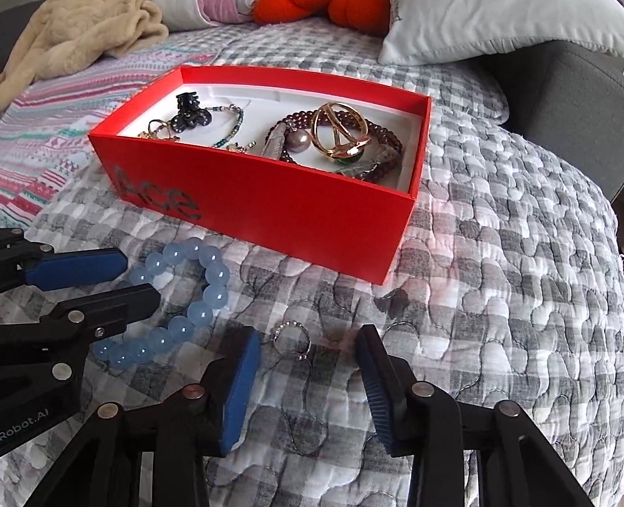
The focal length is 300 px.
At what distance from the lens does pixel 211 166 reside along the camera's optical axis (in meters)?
0.116

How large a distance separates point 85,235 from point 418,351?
8.14 inches

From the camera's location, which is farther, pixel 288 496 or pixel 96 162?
pixel 96 162

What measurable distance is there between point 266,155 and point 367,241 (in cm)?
5.7

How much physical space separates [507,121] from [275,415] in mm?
407

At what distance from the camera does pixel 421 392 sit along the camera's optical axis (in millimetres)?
73

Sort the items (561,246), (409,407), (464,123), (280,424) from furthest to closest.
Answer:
1. (464,123)
2. (561,246)
3. (280,424)
4. (409,407)

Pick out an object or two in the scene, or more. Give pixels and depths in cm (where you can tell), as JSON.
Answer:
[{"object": "small silver ring", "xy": [291, 338]}, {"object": "grey headboard", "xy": [576, 101]}, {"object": "beige garment", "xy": [86, 34]}, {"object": "box", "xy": [270, 203], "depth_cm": 12.1}]

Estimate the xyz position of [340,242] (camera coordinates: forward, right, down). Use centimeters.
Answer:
(12.5, 1.2, -0.5)

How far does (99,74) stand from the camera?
18.47 inches

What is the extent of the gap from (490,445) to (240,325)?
10.7 cm

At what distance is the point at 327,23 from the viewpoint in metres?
0.553

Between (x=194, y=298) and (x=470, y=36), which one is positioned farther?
(x=470, y=36)

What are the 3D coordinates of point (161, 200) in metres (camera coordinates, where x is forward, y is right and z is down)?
(0.155, -0.087, -0.031)

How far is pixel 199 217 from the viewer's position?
0.501 ft

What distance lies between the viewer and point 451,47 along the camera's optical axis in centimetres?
28.5

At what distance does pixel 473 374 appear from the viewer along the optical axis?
0.365 ft

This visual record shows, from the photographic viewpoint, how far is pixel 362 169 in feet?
0.402
